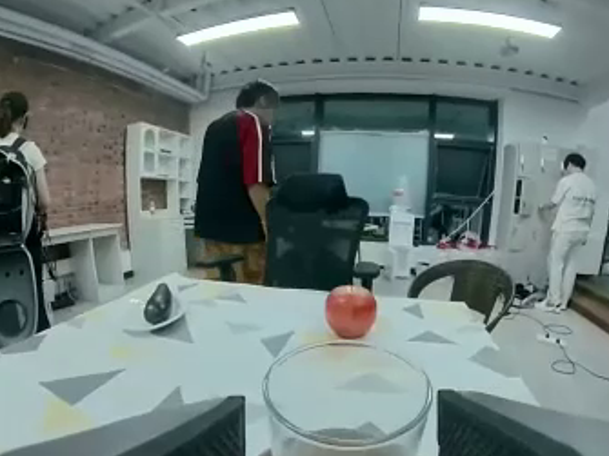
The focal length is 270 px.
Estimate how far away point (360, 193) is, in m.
4.023
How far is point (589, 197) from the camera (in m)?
2.196
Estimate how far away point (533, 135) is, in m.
3.248
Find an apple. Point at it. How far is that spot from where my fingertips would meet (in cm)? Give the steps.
Where the fingertips would meet: pixel (361, 391), depth ≈ 11.0 cm
Apple: pixel (351, 307), depth ≈ 38.4 cm
Forward = object depth − fingertip depth = 38.4 − 11.0 = 27.4 cm
Right of the fingertips ≈ 0.5 cm
Down from the fingertips ≈ 0.7 cm
Distance = √(forward² + right² + down²) = √(27.4² + 0.5² + 0.7²) = 27.4 cm
